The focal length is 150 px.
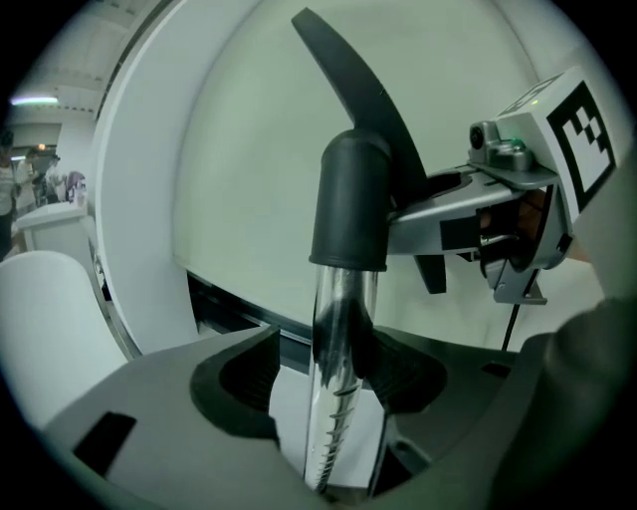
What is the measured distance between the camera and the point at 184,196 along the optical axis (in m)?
0.25

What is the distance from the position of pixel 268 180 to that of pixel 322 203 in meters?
0.18

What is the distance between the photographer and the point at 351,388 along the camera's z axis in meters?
0.06

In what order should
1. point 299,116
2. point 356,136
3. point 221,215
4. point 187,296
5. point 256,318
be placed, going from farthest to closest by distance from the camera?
1. point 256,318
2. point 187,296
3. point 221,215
4. point 299,116
5. point 356,136

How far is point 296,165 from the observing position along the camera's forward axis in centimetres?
19.2

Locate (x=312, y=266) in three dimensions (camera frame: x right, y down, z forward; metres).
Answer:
(-0.011, 0.019, 0.214)

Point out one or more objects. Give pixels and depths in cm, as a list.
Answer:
- shiny chrome wand tube (336, 320): 7.0 cm
- round black collar (351, 204): 6.5 cm

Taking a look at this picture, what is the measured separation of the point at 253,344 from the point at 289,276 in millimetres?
161

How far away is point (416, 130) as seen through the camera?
0.14m

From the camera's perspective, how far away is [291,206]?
0.20 m

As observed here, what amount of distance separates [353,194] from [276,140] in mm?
207

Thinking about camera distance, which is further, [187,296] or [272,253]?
[187,296]

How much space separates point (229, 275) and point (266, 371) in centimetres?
23.0

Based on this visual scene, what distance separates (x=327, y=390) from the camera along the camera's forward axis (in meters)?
0.06

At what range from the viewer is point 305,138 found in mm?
182

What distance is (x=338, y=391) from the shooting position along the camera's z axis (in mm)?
63

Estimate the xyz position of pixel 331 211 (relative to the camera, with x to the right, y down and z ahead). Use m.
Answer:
(0.005, -0.019, 0.067)

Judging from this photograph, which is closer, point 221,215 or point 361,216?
point 361,216
